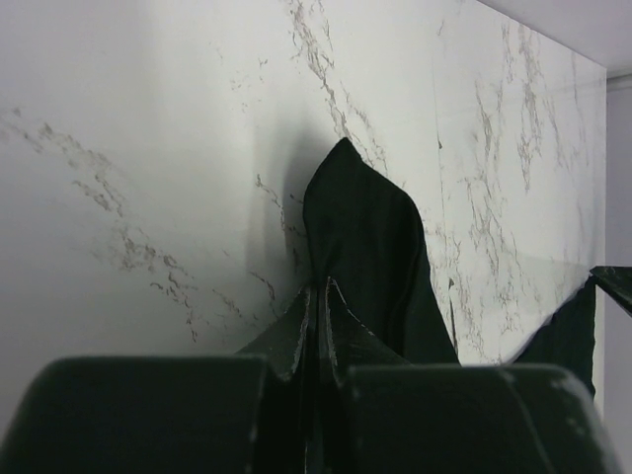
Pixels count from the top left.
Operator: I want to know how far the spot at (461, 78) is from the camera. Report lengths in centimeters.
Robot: 23.7 cm
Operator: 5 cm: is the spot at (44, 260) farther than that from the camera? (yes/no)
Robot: yes
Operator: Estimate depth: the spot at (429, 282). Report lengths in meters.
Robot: 0.208 m
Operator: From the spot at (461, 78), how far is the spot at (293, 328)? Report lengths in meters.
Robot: 0.209 m
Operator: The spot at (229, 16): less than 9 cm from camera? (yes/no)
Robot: no
